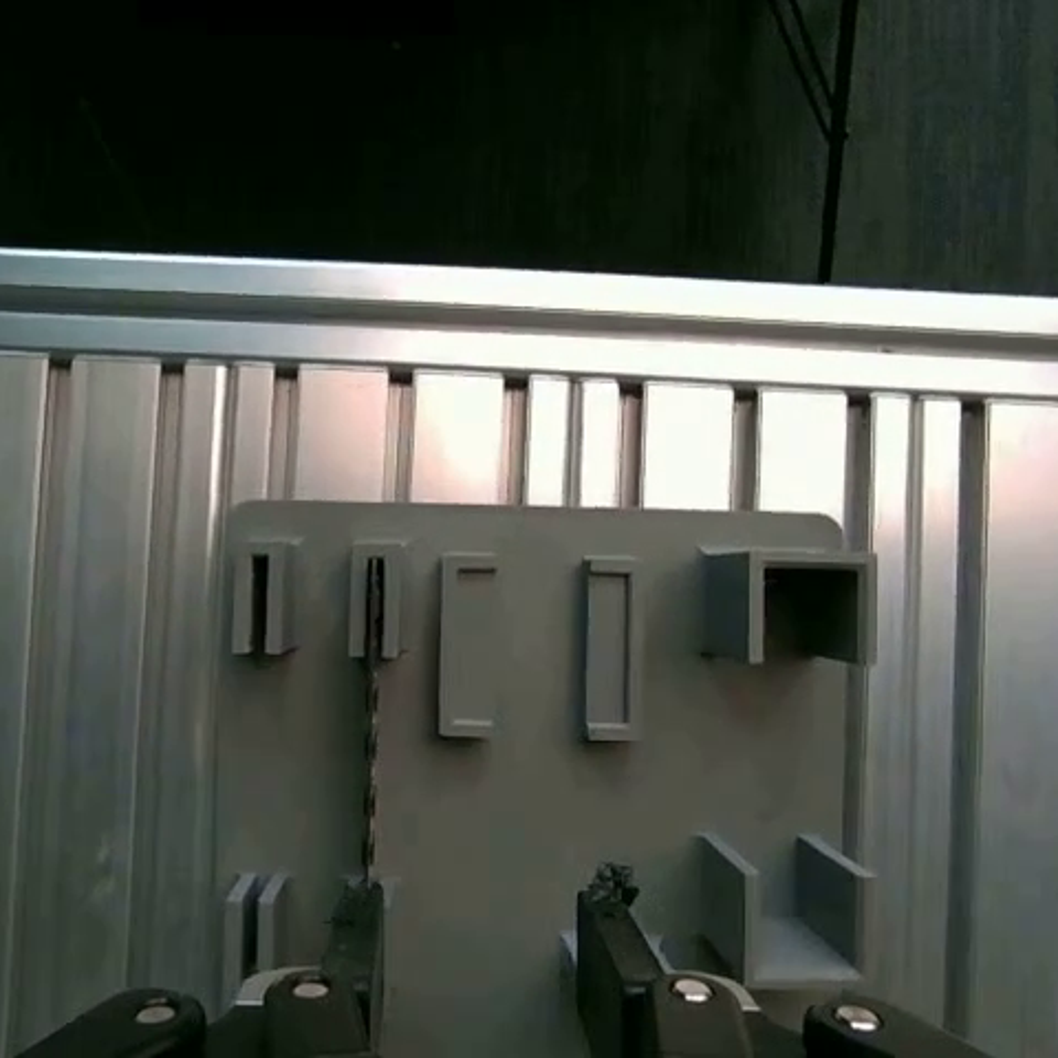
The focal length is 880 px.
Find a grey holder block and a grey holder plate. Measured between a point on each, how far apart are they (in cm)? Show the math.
Grey holder block: at (832, 594), depth ≈ 27.1 cm
Grey holder plate: at (567, 732), depth ≈ 29.0 cm
Difference in the image plane ≈ 9.2 cm
Depth difference = 29.0 - 27.1 = 1.9 cm
Total distance = sqrt(difference in the image plane^2 + depth difference^2) = sqrt(9.2^2 + 1.9^2) = 9.4 cm
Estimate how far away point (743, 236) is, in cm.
111.3
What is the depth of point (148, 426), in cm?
30.0
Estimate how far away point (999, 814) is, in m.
0.30
